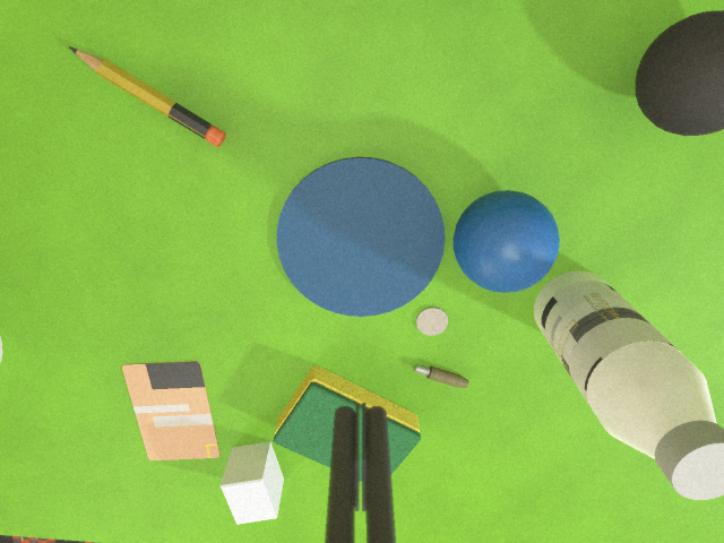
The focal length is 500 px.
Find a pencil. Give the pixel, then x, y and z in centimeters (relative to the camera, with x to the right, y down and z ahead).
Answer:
(153, 97), at (-11.1, -9.2, 26.7)

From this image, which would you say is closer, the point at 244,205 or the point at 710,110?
the point at 710,110

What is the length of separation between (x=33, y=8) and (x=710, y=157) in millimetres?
377

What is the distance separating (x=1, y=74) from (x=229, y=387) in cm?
22.8

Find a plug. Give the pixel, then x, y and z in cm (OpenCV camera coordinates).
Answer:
[442,376], at (5.5, 7.1, 34.0)

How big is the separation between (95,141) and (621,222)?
312 millimetres

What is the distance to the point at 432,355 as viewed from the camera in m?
0.344

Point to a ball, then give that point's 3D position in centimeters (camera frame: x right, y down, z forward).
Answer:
(506,241), at (7.2, -1.5, 25.3)

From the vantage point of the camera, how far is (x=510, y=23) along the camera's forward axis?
0.261 meters

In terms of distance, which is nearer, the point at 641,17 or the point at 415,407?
the point at 641,17

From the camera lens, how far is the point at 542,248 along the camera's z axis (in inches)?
10.03

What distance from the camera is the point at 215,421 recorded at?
1.198 feet

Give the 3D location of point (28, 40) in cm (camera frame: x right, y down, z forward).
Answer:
(-17.4, -12.1, 26.3)

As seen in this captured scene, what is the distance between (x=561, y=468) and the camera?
38.6 cm

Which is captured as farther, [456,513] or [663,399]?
[456,513]

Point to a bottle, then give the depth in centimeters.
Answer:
(635,380), 22.7 centimeters

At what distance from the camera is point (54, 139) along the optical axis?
28.4 cm

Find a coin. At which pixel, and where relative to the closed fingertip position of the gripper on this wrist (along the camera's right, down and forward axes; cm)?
(432,320), offset (4.7, -0.5, 20.9)

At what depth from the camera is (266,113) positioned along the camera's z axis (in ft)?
0.915

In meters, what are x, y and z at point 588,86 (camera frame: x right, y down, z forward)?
(0.124, -0.101, 0.274)

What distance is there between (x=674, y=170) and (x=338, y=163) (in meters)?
0.195

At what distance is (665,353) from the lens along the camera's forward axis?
232 millimetres

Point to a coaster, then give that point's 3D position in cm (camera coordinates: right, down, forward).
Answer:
(360,236), at (-0.1, -2.1, 30.4)
